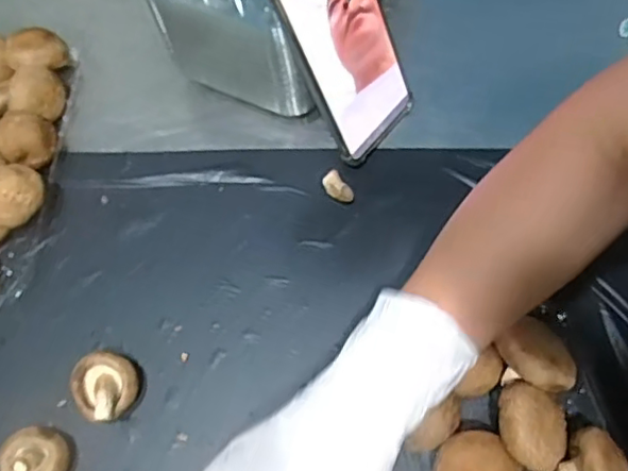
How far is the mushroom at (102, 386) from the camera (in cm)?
42.2
